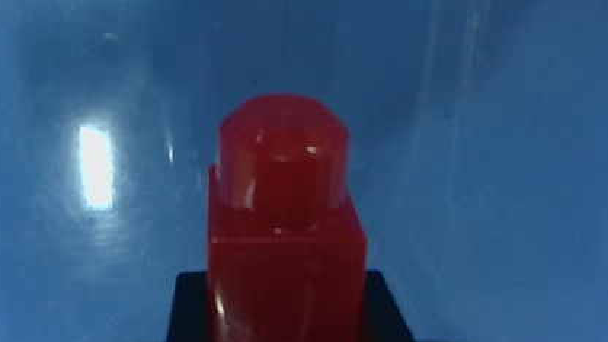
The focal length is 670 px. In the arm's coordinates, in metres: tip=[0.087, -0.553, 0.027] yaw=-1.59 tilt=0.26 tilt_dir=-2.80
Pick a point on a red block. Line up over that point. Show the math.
Red block: at (285, 280)
Where the gripper would land: (261, 242)
Gap right in the picture ≈ -0.003 m
Gap up in the picture ≈ 0.028 m, after correcting for the viewing angle (in raw pixels, the point is below the landing spot)
Picture right, in the arm's axes = (cos(yaw), sin(yaw)) = (cos(-1.59), sin(-1.59)) = (-0.019, -1.000)
Picture up, in the arm's axes = (-sin(yaw), cos(yaw)) = (1.000, -0.019)
Move = gap right × picture right + gap up × picture up = -0.003 × (-0.019, -1.000) + 0.028 × (1.000, -0.019) = (0.028, 0.002) m
Goal = tip + move = (0.087, -0.553) + (0.028, 0.002) = (0.115, -0.551) m
Distance to move = √(0.028² + 0.002²) = 0.028 m
Lined up before moving (within 0.02 m)? 0.028 ≥ 0.02, so no
